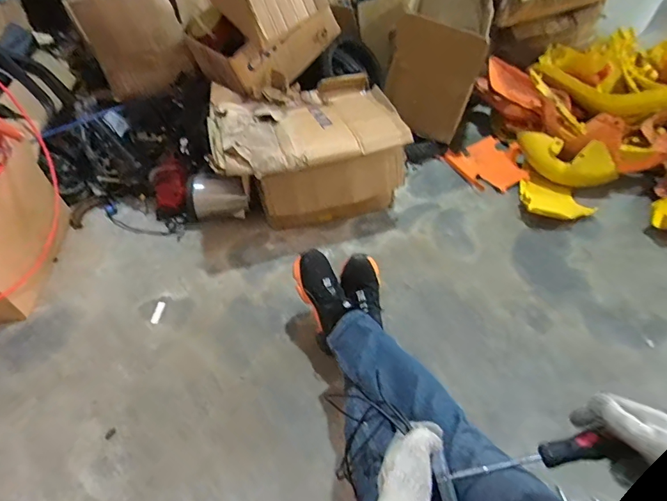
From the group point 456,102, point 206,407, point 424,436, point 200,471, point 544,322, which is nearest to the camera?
point 424,436

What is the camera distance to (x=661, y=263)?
1265 millimetres

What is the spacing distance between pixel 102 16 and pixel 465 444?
5.986 ft

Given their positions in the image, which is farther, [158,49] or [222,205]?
[158,49]

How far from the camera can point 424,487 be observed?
1.587ft

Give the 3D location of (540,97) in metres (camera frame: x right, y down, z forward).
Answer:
(0.710, -0.526, 1.448)

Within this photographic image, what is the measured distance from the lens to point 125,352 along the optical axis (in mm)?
1135

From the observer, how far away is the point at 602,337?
1137 millimetres

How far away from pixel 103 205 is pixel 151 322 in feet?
1.958

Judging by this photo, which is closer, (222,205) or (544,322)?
(544,322)

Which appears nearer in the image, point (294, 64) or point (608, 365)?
point (608, 365)

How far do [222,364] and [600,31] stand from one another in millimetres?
1825

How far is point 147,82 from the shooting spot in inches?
65.76

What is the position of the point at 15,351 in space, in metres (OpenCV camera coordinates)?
(-0.915, 0.290, 1.171)

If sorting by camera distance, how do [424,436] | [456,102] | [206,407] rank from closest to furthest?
[424,436]
[206,407]
[456,102]

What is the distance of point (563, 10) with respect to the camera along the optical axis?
144.8 centimetres

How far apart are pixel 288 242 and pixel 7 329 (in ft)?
2.821

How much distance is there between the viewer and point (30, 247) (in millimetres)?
1194

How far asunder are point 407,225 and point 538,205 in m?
0.416

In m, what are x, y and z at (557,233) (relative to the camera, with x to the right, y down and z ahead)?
(0.711, -0.054, 1.354)

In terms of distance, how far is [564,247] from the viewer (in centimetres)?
134.1

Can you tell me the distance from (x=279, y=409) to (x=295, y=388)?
6.3cm

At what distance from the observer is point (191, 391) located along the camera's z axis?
42.31 inches
